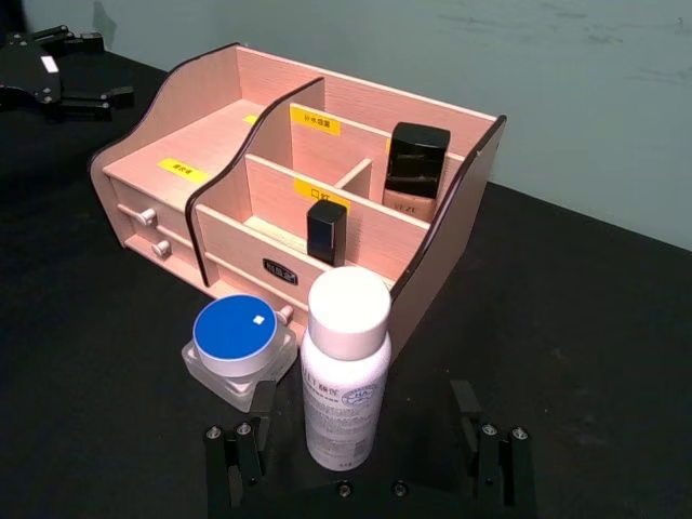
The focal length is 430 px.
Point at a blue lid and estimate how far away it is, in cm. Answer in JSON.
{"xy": [236, 324], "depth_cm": 27.5}
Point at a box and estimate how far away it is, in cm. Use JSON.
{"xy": [229, 188], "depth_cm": 33.3}
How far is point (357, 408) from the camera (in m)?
0.204
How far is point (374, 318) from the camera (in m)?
0.173
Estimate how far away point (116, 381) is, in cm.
30.3
